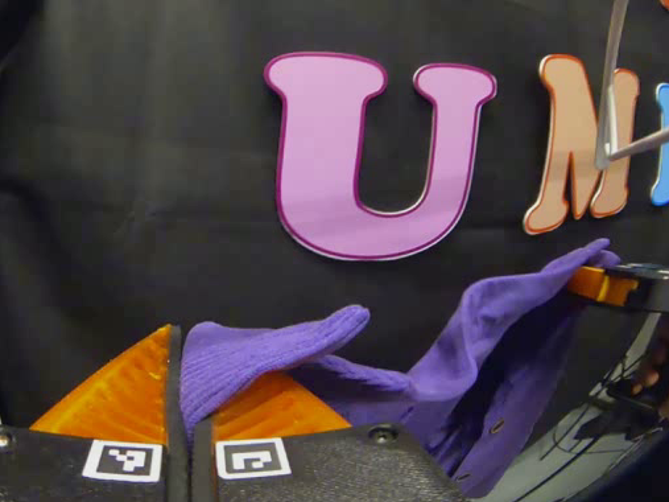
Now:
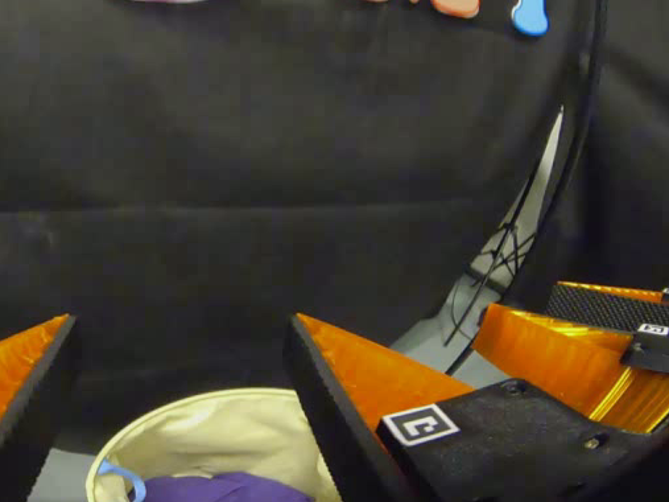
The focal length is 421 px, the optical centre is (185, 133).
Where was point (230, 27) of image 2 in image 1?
[422, 269]
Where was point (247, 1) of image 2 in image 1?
[446, 252]
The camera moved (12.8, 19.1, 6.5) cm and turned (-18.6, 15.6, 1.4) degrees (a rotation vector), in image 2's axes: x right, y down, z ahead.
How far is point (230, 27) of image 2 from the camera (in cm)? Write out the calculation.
Match in image 1: (422, 269)
Lens distortion: too large to triangulate
Depth ≈ 51.1 cm
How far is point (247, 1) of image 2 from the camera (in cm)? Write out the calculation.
Match in image 1: (446, 252)
Lens distortion: too large to triangulate
Depth ≈ 50.5 cm
